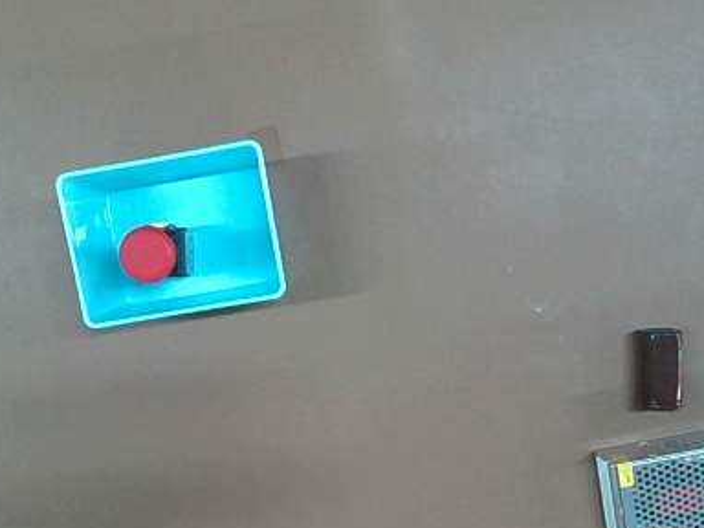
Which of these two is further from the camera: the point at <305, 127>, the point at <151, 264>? The point at <305, 127>
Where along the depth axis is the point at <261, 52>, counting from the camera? 55.0 centimeters
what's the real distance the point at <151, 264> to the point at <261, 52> 18.8 centimeters
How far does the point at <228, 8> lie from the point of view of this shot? 54.9 centimeters
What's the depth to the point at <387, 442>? 56.1 centimeters
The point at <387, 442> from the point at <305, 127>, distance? 25.5 centimeters
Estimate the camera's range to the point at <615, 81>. 55.2 centimeters
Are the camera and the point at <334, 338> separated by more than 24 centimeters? Yep
